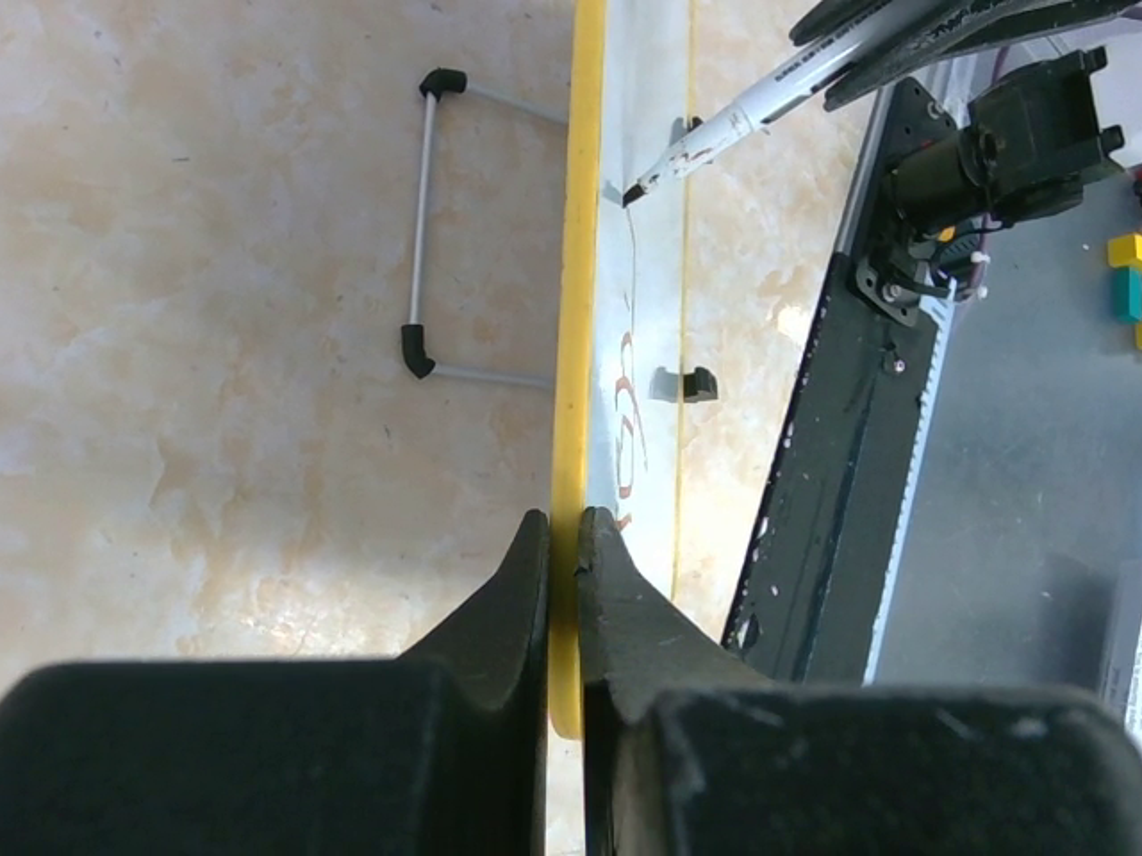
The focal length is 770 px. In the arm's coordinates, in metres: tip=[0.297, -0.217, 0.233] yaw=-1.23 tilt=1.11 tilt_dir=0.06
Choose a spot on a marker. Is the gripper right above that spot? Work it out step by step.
Marker: pixel (794, 81)
Spot straight below the gripper: (326, 543)
Gap right in the image ≈ 0.052 m
Gap up in the image ≈ 0.105 m
Image right, in the arm's axes = (cos(yaw), sin(yaw)) = (cos(-1.23), sin(-1.23)) = (0.334, -0.942)
Image up, in the arm's axes = (-sin(yaw), cos(yaw)) = (0.942, 0.334)
Move = gap right × image right + gap up × image up = 0.052 × (0.334, -0.942) + 0.105 × (0.942, 0.334) = (0.116, -0.014) m
Target = tip + move = (0.297, -0.217) + (0.116, -0.014) = (0.413, -0.231) m
Length of the move = √(0.116² + (-0.014)²) = 0.117 m
Lined up (within 0.02 m)? 0.117 ≥ 0.02, so no
